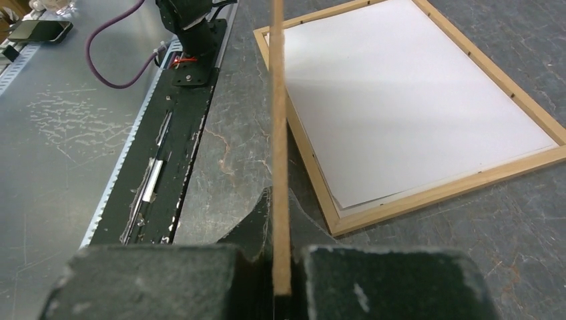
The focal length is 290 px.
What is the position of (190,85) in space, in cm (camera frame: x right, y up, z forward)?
(-16.6, 13.9, 52.5)

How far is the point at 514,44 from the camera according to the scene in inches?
18.99

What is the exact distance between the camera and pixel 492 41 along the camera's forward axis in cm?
49.3

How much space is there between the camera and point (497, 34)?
0.500 metres

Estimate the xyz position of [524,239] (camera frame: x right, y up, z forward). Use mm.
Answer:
(278, -89, 326)

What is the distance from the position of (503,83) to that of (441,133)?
137 millimetres

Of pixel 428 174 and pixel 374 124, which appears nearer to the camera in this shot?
pixel 428 174

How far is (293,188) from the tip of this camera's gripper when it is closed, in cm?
25.1

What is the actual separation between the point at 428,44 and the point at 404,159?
251mm

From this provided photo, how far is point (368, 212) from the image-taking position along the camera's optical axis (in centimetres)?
35.6

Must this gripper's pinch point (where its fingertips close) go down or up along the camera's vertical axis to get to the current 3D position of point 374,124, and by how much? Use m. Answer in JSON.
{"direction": "up", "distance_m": 0.072}

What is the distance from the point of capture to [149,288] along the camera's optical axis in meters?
0.030

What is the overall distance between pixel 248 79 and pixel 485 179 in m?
0.395

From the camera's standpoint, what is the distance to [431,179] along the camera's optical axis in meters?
0.376

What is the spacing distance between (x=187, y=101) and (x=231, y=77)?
9.3 centimetres

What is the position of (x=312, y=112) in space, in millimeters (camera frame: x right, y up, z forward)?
(50, 78, 463)

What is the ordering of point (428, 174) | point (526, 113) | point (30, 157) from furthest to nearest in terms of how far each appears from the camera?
point (30, 157) > point (526, 113) > point (428, 174)

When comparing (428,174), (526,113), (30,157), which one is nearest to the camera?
(428,174)

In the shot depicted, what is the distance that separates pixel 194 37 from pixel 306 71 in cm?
21.3

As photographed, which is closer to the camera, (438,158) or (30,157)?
(438,158)

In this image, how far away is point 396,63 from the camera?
0.496 meters

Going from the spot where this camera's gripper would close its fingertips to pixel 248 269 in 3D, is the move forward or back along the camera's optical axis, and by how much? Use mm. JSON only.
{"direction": "back", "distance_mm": 107}

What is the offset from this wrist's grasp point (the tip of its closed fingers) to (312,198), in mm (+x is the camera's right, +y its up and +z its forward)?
(42, -33, 237)

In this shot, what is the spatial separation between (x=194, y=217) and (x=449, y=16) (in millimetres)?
581

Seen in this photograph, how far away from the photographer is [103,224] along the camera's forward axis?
1.328ft

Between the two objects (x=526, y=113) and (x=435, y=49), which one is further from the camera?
(x=435, y=49)

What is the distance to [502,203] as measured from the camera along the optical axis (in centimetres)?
35.0
